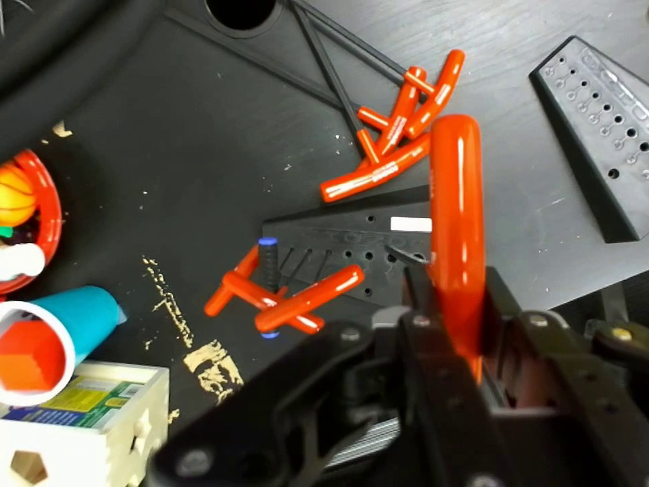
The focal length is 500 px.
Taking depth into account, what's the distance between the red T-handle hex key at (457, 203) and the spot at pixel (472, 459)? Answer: 8.9 centimetres
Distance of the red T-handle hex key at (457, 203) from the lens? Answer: 14.7 centimetres
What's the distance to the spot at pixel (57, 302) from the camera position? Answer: 49.5 centimetres
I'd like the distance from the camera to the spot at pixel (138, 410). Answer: 52.2 centimetres
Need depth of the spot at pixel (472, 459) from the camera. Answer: 7.3 centimetres
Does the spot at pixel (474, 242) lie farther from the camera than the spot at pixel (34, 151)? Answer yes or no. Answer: No
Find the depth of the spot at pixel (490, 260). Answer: 53.6 centimetres
